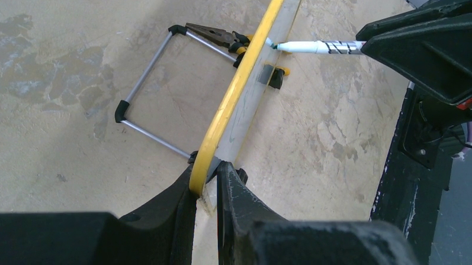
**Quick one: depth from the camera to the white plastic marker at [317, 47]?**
Approximately 7.3 inches.

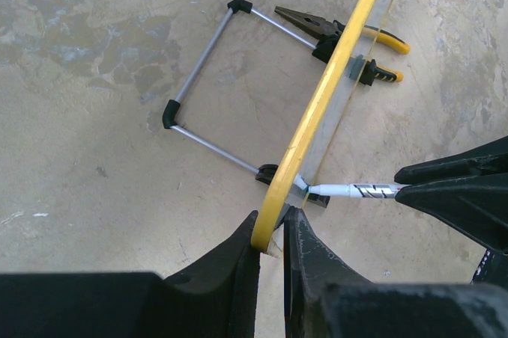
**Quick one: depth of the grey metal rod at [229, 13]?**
Approximately 12.9 inches.

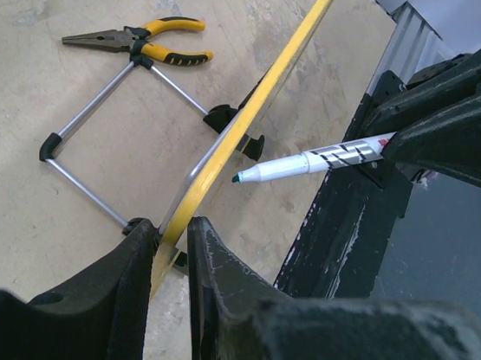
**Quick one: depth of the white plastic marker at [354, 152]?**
Approximately 6.1 inches.

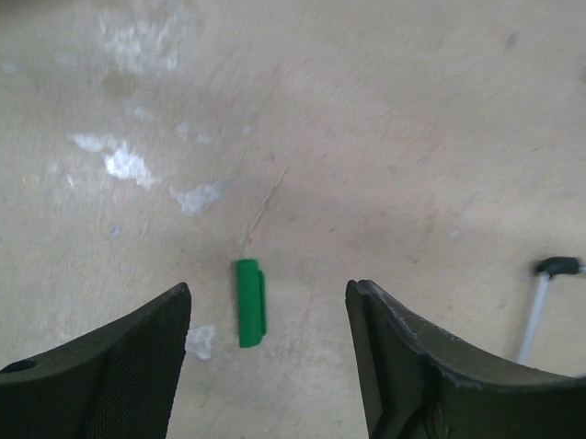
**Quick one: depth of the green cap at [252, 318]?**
Approximately 7.6 inches.

